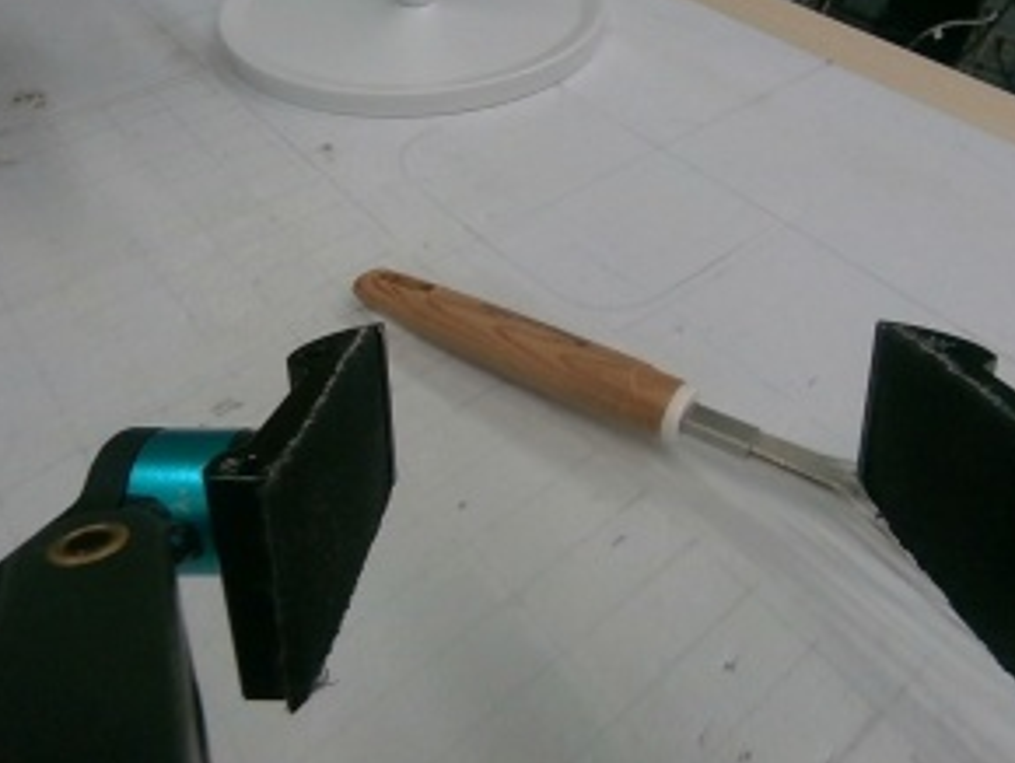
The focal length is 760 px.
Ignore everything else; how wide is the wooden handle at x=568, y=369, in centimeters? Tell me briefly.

Approximately 2.0 cm.

